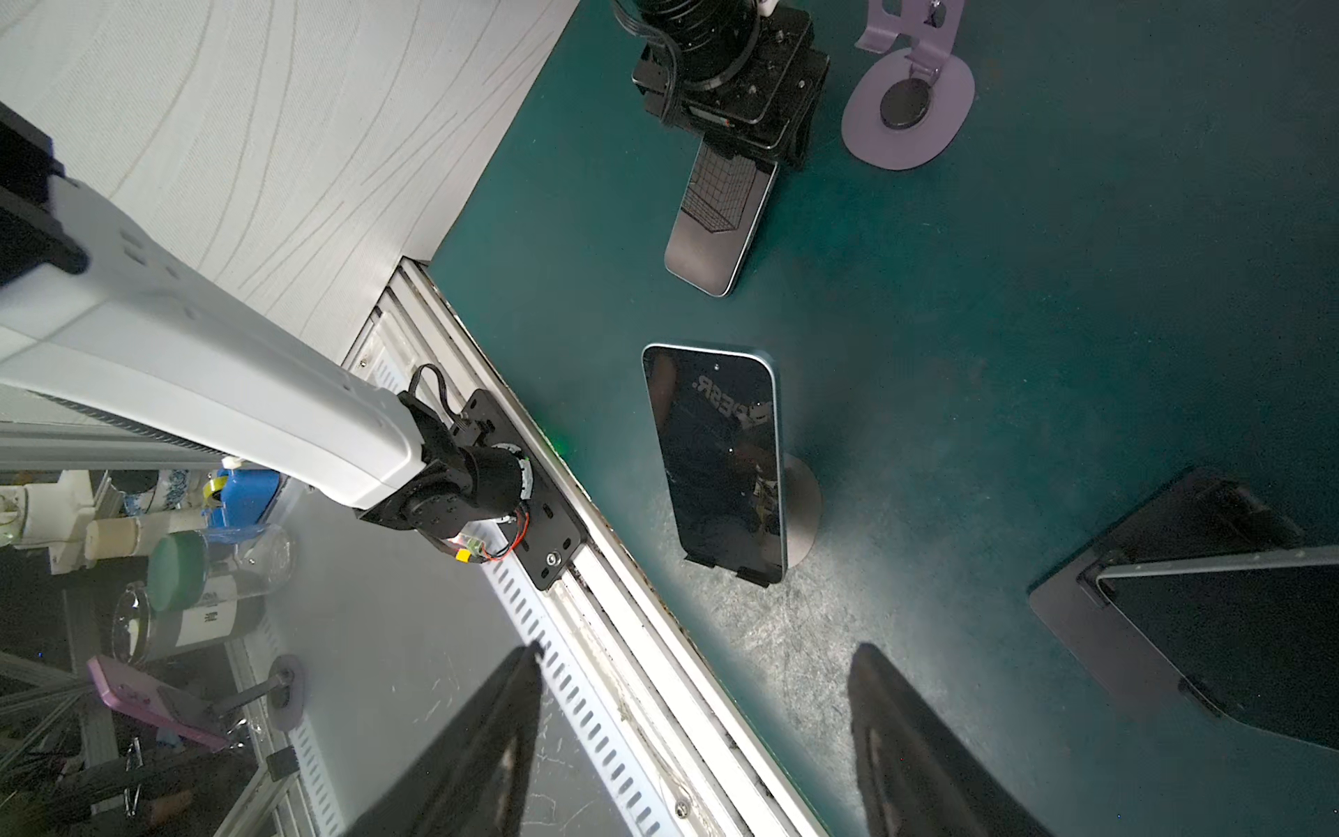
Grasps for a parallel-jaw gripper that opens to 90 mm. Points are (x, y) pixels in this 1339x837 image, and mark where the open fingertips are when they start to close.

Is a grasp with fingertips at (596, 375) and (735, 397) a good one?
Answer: No

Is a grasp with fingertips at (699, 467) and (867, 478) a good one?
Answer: No

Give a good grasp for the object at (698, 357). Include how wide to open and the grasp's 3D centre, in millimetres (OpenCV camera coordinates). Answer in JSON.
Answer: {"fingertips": [[656, 459], [805, 495]], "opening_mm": 90, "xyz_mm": [18, 37, 262]}

